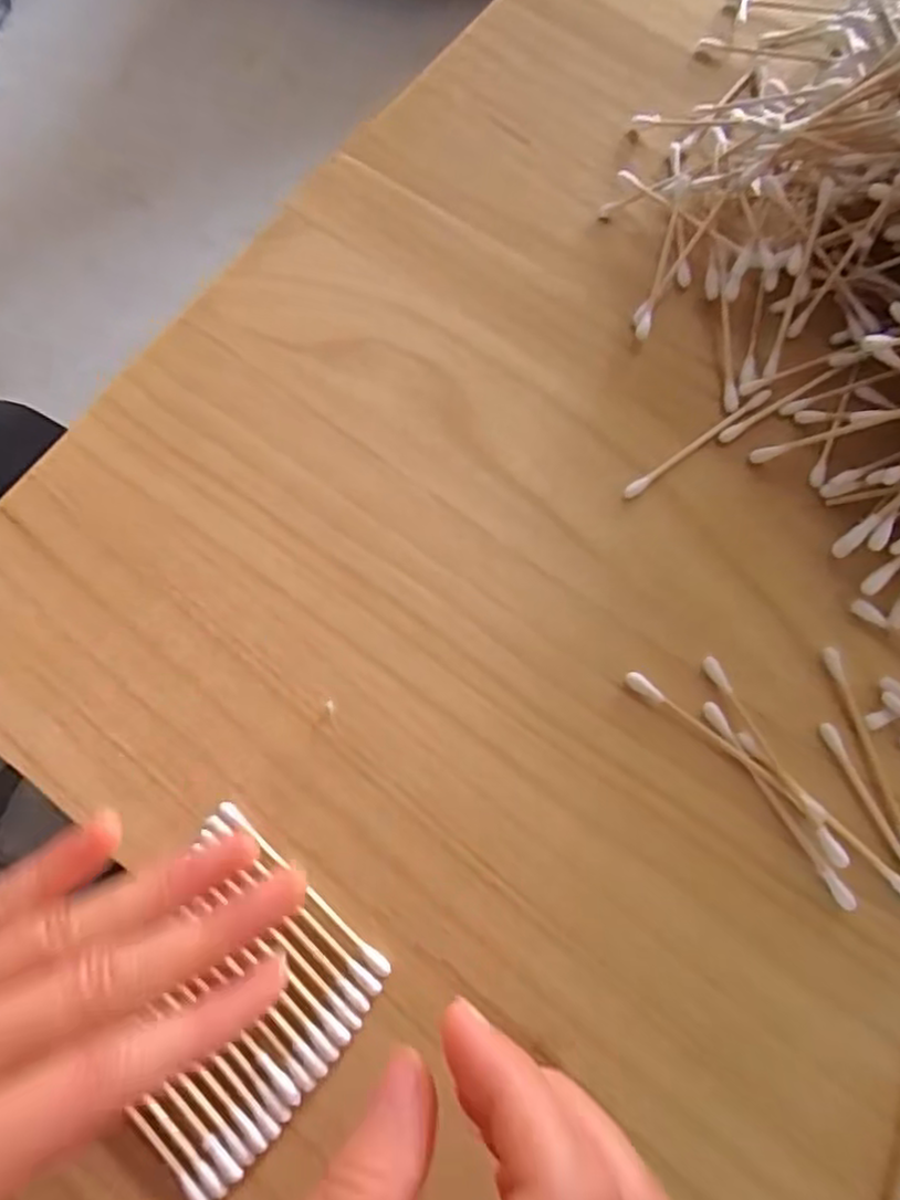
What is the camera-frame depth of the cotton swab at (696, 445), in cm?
27.0
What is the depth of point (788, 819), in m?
0.231
